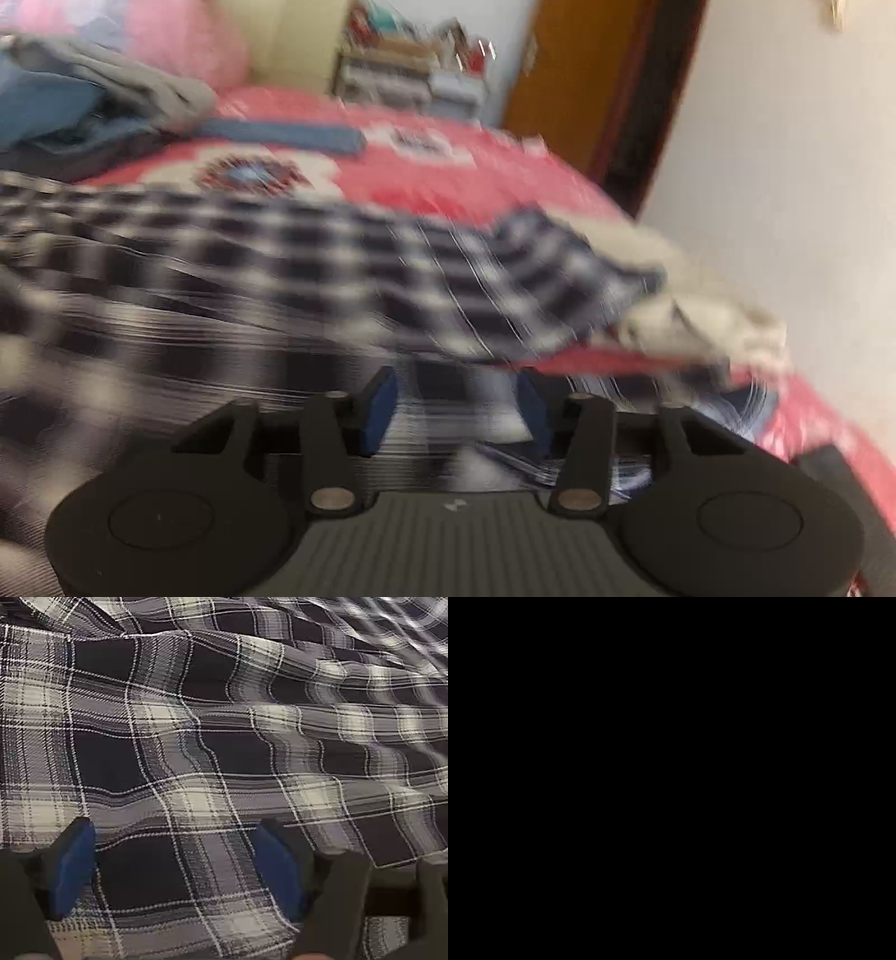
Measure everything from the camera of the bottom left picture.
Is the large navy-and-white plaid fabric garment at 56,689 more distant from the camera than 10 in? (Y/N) N
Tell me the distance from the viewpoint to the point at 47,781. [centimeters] The depth is 17.4 cm.
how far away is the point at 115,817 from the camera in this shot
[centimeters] Estimated at 17.9 cm.
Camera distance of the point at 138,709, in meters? 0.217 m, roughly.
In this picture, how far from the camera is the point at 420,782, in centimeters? The camera is 27.8 cm from the point at 420,782.
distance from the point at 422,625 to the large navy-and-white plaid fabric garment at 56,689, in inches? Around 19.6 in.
